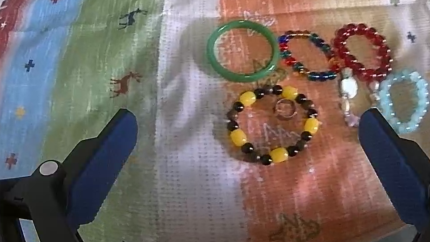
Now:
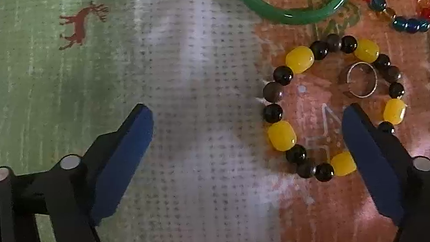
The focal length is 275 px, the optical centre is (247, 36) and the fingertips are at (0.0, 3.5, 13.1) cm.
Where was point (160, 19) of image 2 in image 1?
[171, 81]
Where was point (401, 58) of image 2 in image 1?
[316, 96]
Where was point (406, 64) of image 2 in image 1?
[320, 100]
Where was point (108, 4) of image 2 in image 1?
[141, 73]
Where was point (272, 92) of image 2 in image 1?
[232, 115]
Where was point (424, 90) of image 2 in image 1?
[337, 114]
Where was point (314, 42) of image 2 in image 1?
[256, 89]
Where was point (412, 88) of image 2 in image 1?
[327, 113]
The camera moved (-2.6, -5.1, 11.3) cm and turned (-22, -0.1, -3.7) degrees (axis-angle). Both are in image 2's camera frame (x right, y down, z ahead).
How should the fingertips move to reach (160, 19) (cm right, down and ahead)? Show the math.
In image 1: (171, 81)
Lens distortion: small
Without the rotation = (171, 81) rotated by (22, 0.1, 3.7) degrees = (171, -31)
Parallax in y = -31 - 19 = -50 px
Pixels from centre = -31 - 36 = -67 px
Depth = (focal length × move down - pixels from centre × move ahead) / parallax = (275 × (-5.1) - (-67) × 11.3) / (-50) = (-1402.5 - (-757.1)) / (-50) = -645.4 / (-50) = 12.9 cm
Right of the camera = (x - centre x) × depth / focal length = (160 - 247) × 12.9 / 275 = -4.1 cm
Down from the camera = (y - centre y) × depth / focal length = (19 - 36) × 12.9 / 275 = -0.8 cm
From the fingertips = (right, down, depth) - fingertips = (-4.1, -0.8, 12.9) - (0.0, 3.5, 13.1) = (-4.1, -4.3, -0.2) cm
If I closed now, would that point be between the fingertips? no
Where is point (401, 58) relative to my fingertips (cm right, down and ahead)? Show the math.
In image 1: (316, 96)
Lens distortion: too large to triangulate
Estimated depth ≈ 14.5 cm
Right of the camera ≈ 9.1 cm
Down from the camera ≈ 1.3 cm
From the fingertips = (right, down, depth) - fingertips = (9.1, 1.3, 14.5) - (0.0, 3.5, 13.1) = (9.1, -2.2, 1.4) cm
If I closed now, would that point be between the fingertips? no
